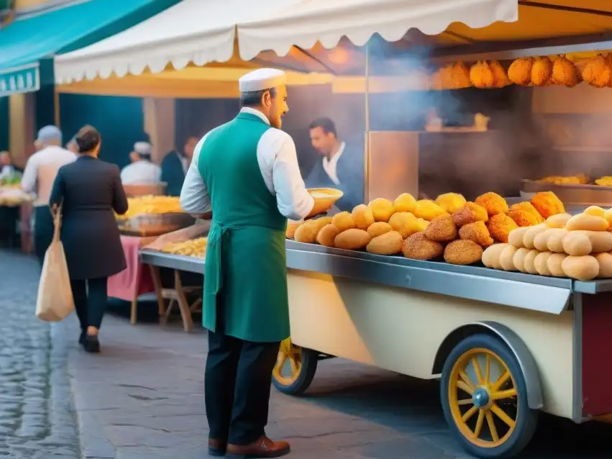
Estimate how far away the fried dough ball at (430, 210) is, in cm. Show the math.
Endpoints: (416, 203), (447, 214)
True size ≈ 20.4 cm
Size in the image = sqrt((447 - 416)^2 + (214 - 203)^2) = 33 px
Focal length ≈ 1070 px
Distance = focal length * true size / size in the image = 1070 * 20.4 / 33 = 661.5 cm
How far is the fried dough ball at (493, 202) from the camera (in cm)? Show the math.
Endpoints: (483, 193), (504, 213)
True size ≈ 16.9 cm
Size in the image = sqrt((504 - 483)^2 + (213 - 193)^2) = 29 px
Distance = focal length * true size / size in the image = 1070 * 16.9 / 29 = 623.6 cm
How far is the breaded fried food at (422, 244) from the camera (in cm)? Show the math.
Endpoints: (402, 246), (443, 246)
True size ≈ 23.6 cm
Size in the image = 443 - 402 = 41 px
Distance = focal length * true size / size in the image = 1070 * 23.6 / 41 = 615.9 cm
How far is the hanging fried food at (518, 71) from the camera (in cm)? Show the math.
Endpoints: (521, 57), (521, 85)
True size ≈ 20.2 cm
Size in the image = 85 - 57 = 28 px
Distance = focal length * true size / size in the image = 1070 * 20.2 / 28 = 771.9 cm
